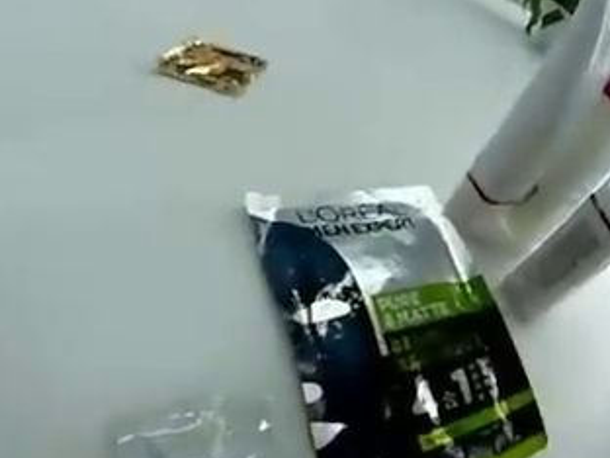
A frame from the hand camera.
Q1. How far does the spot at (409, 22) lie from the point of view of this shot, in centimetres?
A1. The camera is 48.8 cm from the spot at (409, 22).

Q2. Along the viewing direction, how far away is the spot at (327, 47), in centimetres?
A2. Approximately 34.8 cm.

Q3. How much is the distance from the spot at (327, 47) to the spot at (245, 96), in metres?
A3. Roughly 0.130 m in a straight line.

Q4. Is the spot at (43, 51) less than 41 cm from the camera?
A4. yep

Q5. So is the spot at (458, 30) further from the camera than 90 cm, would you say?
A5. nope

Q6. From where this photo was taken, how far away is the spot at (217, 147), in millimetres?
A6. That's 223 mm.

